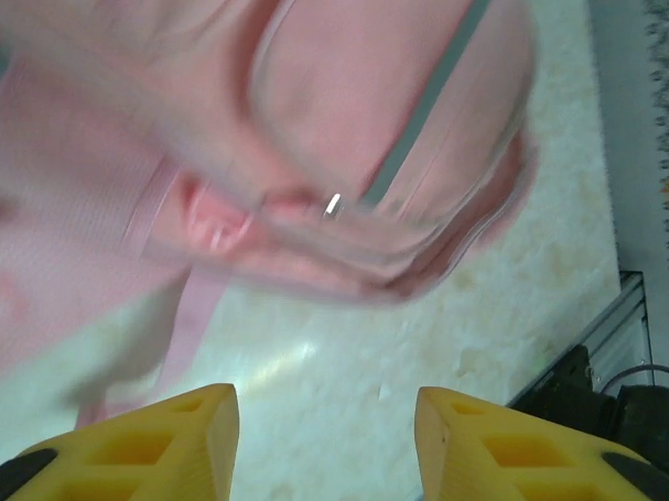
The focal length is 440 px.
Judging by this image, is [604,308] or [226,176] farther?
[604,308]

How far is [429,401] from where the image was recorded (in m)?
0.085

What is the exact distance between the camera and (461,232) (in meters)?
0.308

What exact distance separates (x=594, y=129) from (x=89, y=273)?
61.0 cm

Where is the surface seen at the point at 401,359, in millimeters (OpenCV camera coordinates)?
(56, 91, 363)

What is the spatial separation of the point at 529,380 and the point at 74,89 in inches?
19.63

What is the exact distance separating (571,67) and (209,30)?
50.3 cm

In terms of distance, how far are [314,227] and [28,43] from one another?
0.147 meters

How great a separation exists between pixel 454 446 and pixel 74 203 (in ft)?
0.585

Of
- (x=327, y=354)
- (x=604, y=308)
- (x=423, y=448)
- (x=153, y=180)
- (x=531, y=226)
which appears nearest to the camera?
(x=423, y=448)

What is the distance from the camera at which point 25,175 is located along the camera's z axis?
17.5cm

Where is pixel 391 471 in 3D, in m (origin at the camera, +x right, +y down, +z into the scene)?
(0.047, 0.184, 0.359)

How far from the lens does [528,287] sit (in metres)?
0.481

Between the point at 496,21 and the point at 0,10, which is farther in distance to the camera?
the point at 496,21

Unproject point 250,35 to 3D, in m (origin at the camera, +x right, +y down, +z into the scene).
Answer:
(-0.038, -0.098, 0.195)

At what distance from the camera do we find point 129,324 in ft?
0.766

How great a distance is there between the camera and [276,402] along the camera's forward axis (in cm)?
29.1

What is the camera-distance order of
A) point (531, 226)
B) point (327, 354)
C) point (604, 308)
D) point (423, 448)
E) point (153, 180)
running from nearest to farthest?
1. point (423, 448)
2. point (153, 180)
3. point (327, 354)
4. point (531, 226)
5. point (604, 308)

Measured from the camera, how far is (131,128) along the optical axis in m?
0.188

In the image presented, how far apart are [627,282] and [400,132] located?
0.599 meters

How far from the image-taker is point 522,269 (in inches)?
18.64

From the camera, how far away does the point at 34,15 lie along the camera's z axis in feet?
0.518

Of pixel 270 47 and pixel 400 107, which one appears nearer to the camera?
pixel 270 47
